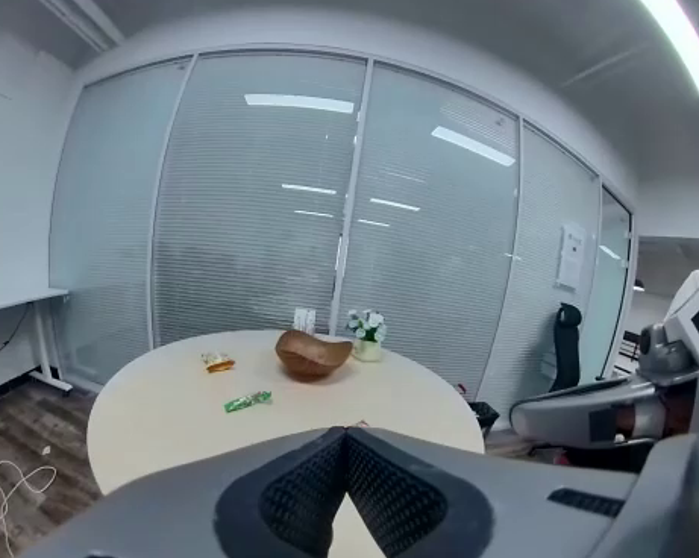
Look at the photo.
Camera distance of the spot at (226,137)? 43.5 in
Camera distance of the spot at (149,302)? 42.0 in
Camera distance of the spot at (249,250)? 45.3 in
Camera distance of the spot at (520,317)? 53.9 in
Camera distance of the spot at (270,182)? 45.4 in
